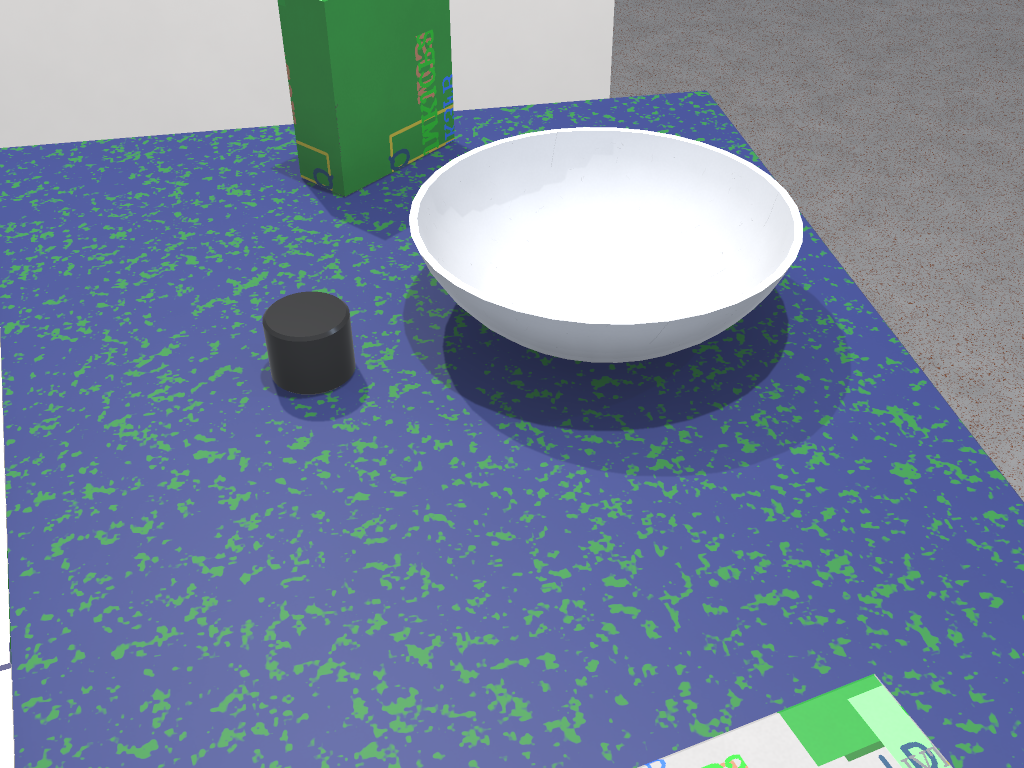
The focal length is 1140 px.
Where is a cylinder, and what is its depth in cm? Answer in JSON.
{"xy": [309, 342], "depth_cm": 38.6}
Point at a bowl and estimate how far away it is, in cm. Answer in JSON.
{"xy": [605, 240], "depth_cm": 47.1}
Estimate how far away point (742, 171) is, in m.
0.447
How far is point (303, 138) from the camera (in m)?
0.512
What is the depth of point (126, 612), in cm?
32.3
